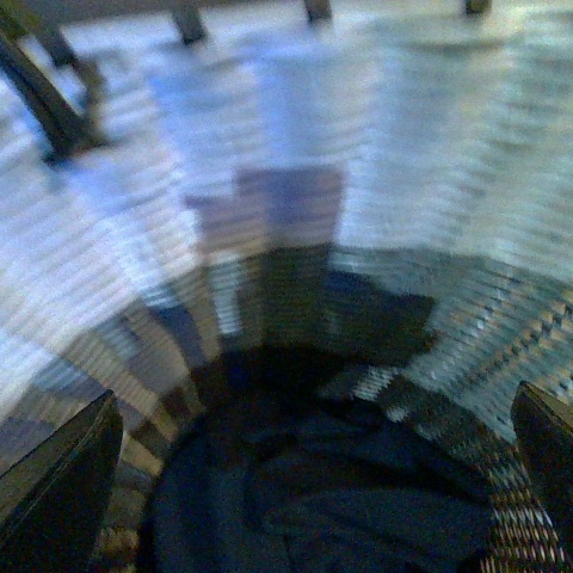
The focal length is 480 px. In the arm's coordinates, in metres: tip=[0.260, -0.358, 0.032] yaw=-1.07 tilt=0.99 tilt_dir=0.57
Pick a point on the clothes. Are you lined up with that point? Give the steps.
Clothes: at (324, 501)
Where the gripper would land if lowered straight down: (309, 488)
Offset right in the image ≈ 0.010 m
Offset up in the image ≈ -0.009 m
Image right, in the arm's axes = (cos(yaw), sin(yaw)) = (cos(-1.07), sin(-1.07)) = (0.480, -0.877)
Image up, in the arm's axes = (-sin(yaw), cos(yaw)) = (0.877, 0.480)
Move = offset right × image right + offset up × image up = 0.010 × (0.480, -0.877) + (-0.009) × (0.877, 0.480) = (-0.003, -0.013) m
Goal = tip + move = (0.260, -0.358) + (-0.003, -0.013) = (0.257, -0.371) m
Length of the move = √((-0.003)² + (-0.013)²) = 0.013 m
Lined up (within 0.02 m)? 0.013 < 0.02, so yes
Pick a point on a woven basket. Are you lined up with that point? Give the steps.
Woven basket: at (457, 240)
Where the gripper would land if lowered straight down: (309, 488)
Offset right in the image ≈ 0.084 m
Offset up in the image ≈ 0.116 m
Image right, in the arm's axes = (cos(yaw), sin(yaw)) = (cos(-1.07), sin(-1.07)) = (0.480, -0.877)
Image up, in the arm's axes = (-sin(yaw), cos(yaw)) = (0.877, 0.480)
Move = offset right × image right + offset up × image up = 0.084 × (0.480, -0.877) + 0.116 × (0.877, 0.480) = (0.142, -0.018) m
Goal = tip + move = (0.260, -0.358) + (0.142, -0.018) = (0.402, -0.376) m
Length of the move = √(0.142² + (-0.018)²) = 0.143 m
Lined up (within 0.02 m)? 0.143 ≥ 0.02, so no
